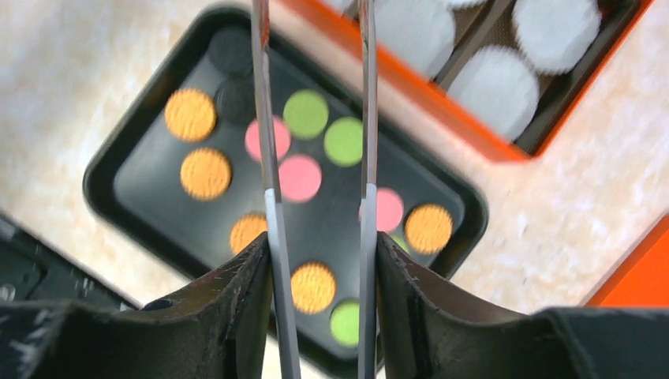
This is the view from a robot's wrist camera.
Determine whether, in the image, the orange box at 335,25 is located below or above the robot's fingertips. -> Above.
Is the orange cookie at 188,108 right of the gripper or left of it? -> Left.
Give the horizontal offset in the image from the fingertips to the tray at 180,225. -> 152 mm to the left.
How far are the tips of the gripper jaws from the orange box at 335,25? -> 230 mm.
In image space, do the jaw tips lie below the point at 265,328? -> No.
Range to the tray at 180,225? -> 343 mm.
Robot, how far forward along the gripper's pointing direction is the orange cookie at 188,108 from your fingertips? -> 192 mm.
